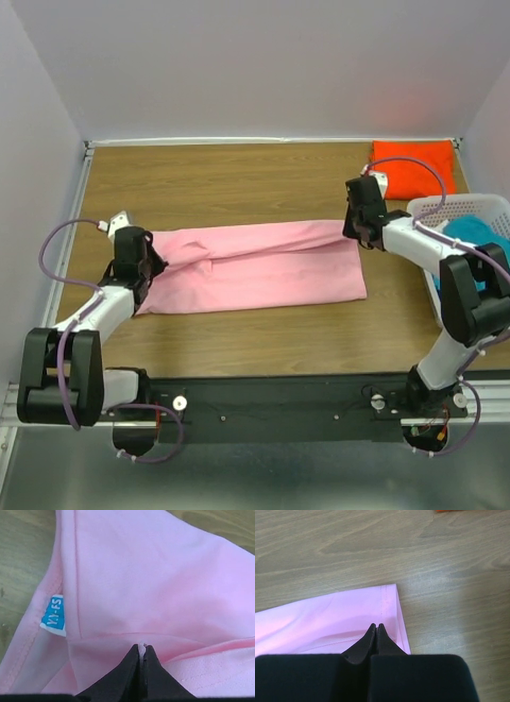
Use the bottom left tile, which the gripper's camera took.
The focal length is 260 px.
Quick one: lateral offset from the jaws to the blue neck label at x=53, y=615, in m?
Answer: 0.057 metres to the left.
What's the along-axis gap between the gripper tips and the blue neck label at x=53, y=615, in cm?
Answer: Roughly 2.6 centimetres.
